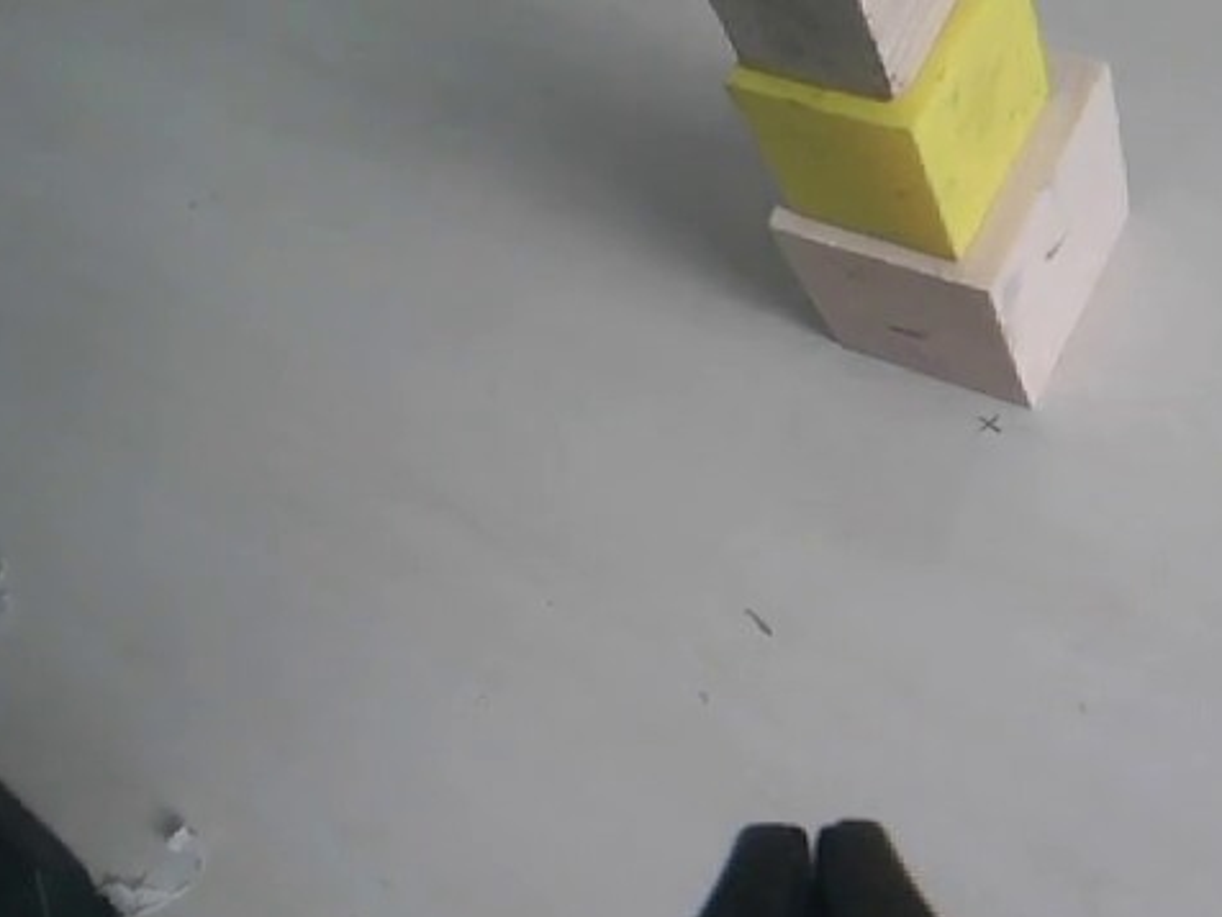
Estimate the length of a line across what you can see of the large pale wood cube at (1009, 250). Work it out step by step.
Physical size ≈ 10.9 cm
Edge pixels: (841, 340), (1125, 190)
Size in the image = √((1125 - 841)² + (340 - 190)²) = 321 px
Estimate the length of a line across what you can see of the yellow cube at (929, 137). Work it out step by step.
Physical size ≈ 8.1 cm
Edge pixels: (781, 181), (1044, 103)
Size in the image = √((1044 - 781)² + (181 - 103)²) = 274 px
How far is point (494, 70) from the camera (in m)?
0.586
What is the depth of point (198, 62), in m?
0.663
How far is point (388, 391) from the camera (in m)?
0.545
